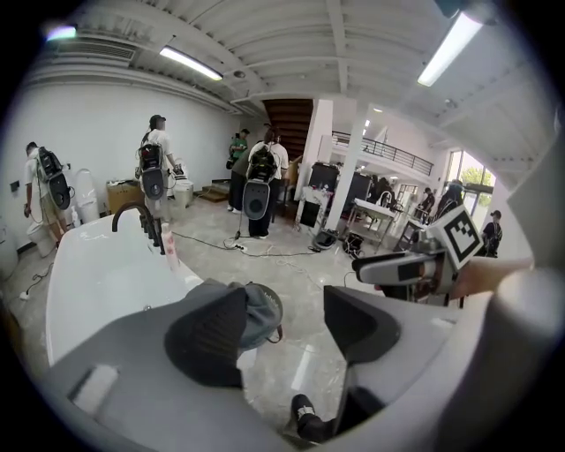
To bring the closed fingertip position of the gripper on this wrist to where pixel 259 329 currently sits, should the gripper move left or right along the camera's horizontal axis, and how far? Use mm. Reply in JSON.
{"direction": "left", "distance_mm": 78}

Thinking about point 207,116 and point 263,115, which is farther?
point 263,115

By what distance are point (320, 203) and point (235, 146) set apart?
2.733 meters

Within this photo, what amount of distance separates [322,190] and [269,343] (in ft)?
6.795

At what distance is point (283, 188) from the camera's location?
2717 mm

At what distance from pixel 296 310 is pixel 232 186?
2.259 meters

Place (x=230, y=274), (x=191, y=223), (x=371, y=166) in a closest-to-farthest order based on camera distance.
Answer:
(x=230, y=274)
(x=191, y=223)
(x=371, y=166)

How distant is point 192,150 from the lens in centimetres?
270.7

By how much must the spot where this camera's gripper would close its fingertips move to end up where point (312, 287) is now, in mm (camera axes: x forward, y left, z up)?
(1148, -267, -579)

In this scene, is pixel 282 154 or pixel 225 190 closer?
pixel 282 154

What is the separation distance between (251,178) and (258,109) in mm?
3140

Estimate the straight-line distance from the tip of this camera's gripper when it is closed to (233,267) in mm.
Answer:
1367

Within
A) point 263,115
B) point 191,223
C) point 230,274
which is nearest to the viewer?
point 230,274

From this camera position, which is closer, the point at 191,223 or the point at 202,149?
the point at 191,223

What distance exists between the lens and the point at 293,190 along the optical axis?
3103 millimetres

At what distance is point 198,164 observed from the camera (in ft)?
9.878

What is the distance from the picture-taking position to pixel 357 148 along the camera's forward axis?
78.81 inches

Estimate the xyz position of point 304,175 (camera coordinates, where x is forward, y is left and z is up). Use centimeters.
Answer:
(274.7, -39.6, 107.1)

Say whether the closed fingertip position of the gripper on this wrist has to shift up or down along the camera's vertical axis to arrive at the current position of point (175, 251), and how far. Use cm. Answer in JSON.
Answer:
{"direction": "down", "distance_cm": 5.2}

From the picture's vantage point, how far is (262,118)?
368.8 centimetres

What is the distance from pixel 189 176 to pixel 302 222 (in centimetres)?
309.6

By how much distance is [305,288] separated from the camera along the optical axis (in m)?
1.234

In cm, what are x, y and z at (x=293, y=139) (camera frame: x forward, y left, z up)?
(363.3, -23.6, 258.3)

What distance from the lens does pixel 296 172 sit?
284.3 cm

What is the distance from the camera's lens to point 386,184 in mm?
2566

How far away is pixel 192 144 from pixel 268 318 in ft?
12.994

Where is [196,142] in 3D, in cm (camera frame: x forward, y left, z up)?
(269.4, 227.1, 210.0)
